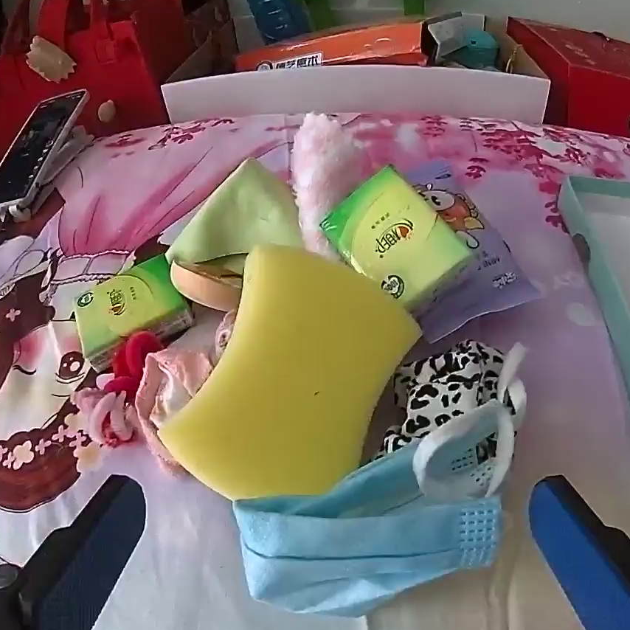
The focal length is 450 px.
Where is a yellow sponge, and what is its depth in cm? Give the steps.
Pixel: (277, 420)
Edge pixels: (232, 499), (349, 268)
Size in pixels = sqrt((349 - 232)**2 + (499 - 268)**2) = 259 px
True size ~ 9.6 cm
Depth = focal length * true size / size in pixels = 450 * 9.6 / 259 = 16.7 cm
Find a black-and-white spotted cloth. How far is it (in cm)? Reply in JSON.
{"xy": [441, 386], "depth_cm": 17.1}
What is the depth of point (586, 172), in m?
0.322
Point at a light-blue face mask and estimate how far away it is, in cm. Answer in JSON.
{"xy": [417, 516], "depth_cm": 11.3}
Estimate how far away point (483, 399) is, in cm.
16.8
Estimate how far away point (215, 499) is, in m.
0.186
